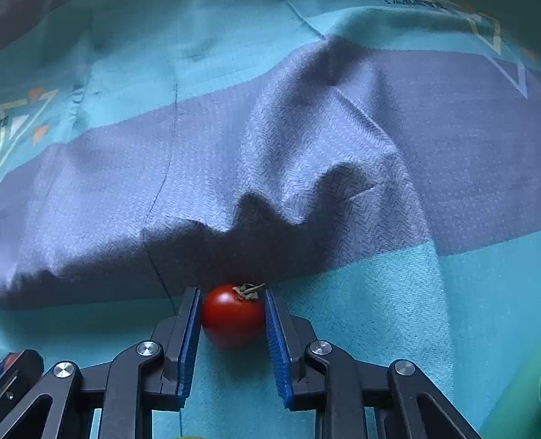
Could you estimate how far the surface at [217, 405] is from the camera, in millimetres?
113 mm
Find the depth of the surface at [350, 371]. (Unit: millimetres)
71 mm
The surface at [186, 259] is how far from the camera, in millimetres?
120 mm
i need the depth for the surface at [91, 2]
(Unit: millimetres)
227 mm
